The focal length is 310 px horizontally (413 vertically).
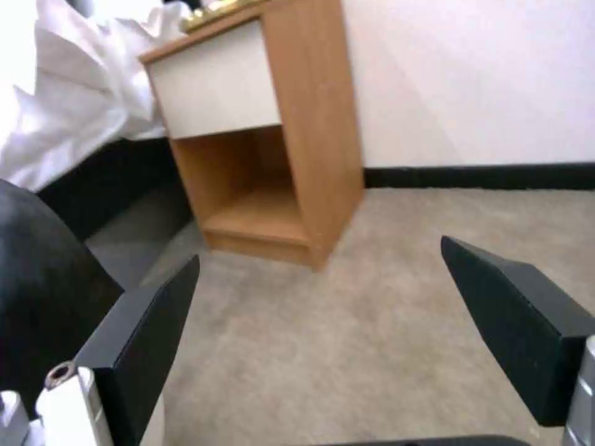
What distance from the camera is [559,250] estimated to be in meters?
0.55

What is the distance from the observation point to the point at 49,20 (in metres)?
0.52

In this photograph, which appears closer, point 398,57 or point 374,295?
point 374,295

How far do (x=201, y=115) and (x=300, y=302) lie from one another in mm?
381

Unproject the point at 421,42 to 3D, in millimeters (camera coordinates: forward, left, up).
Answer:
(702, -284, 307)

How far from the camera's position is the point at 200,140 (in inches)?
33.92

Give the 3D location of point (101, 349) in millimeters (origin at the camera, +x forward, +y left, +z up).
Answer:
(79, 51, -26)

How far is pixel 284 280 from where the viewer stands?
717 mm

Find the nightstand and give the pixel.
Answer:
[279, 137]

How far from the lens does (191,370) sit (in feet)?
1.97

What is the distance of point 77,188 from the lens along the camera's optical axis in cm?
68.5

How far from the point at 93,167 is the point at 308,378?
0.60 m

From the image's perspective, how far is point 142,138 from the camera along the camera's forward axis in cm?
77.5

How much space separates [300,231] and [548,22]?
0.58m

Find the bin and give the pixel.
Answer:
(43,291)

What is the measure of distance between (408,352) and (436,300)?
0.10 metres

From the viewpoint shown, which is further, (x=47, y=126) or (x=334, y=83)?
(x=334, y=83)

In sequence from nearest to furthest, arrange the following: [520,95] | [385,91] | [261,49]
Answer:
[261,49], [520,95], [385,91]

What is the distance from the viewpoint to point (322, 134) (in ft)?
2.29
